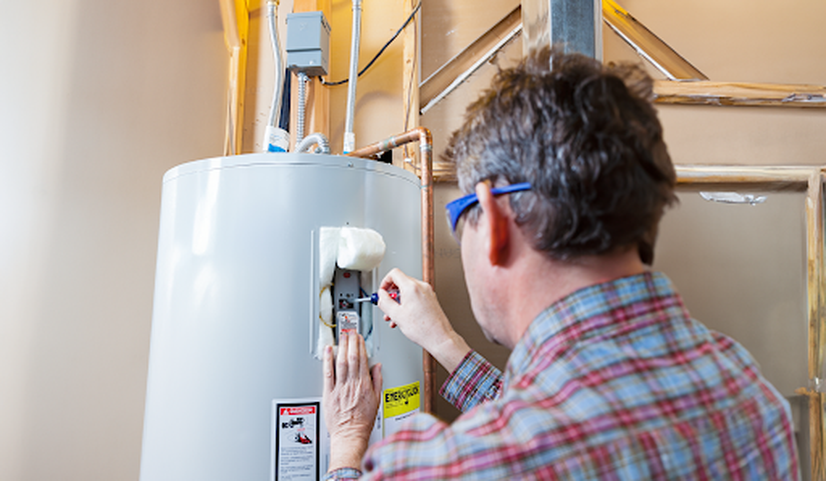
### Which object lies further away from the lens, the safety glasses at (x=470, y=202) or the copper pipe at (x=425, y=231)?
The copper pipe is deeper.

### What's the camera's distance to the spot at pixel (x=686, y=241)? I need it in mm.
I'd say 1641 millimeters.

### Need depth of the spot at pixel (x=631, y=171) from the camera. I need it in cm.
65.2 centimeters from the camera.

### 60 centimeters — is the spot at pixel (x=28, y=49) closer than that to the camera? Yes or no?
no

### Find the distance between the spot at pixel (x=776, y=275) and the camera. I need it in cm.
Close to 165.4 centimeters.

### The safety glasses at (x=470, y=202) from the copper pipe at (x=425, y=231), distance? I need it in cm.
64.3 centimeters

